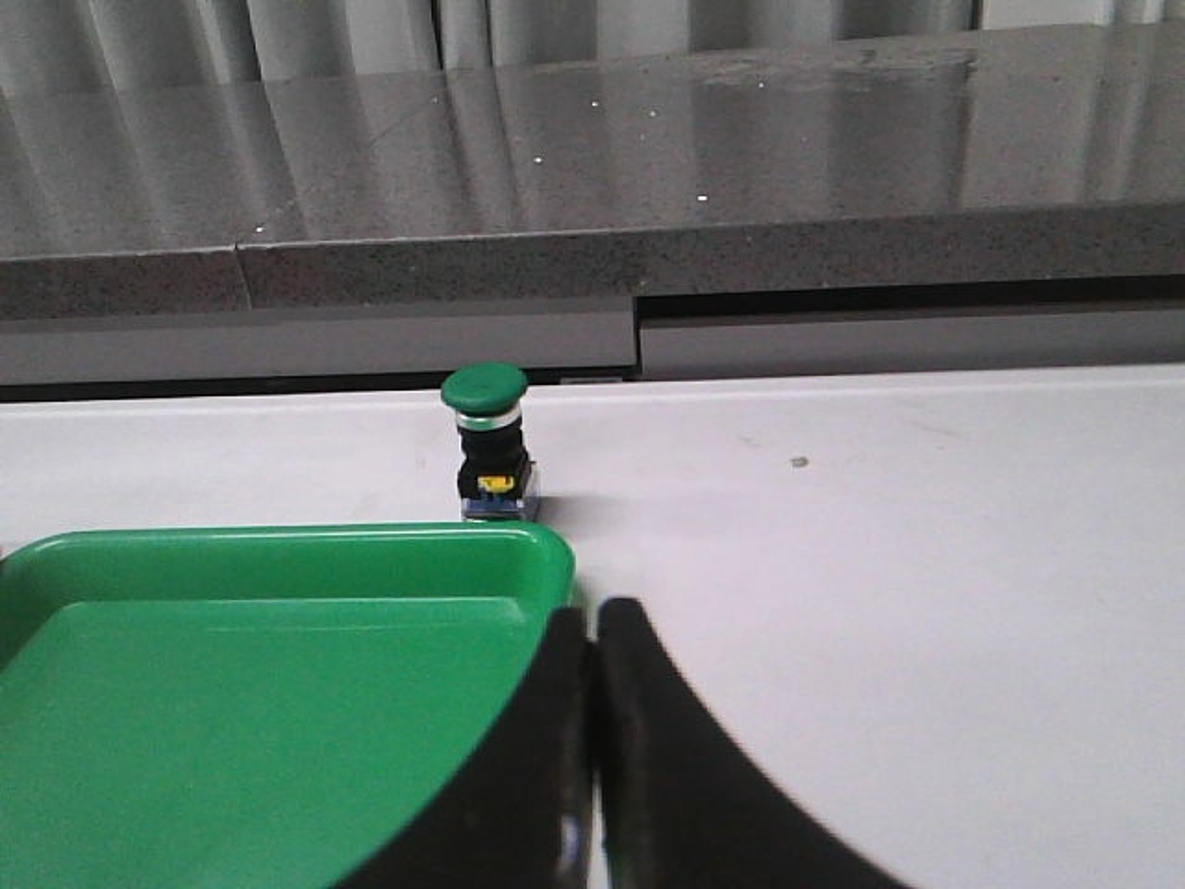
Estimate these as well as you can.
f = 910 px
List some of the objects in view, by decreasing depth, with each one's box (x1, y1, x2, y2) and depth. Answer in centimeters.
1. black bottle with green cap: [441, 363, 539, 520]; 40.6 cm
2. green tray: [0, 522, 572, 889]; 34.9 cm

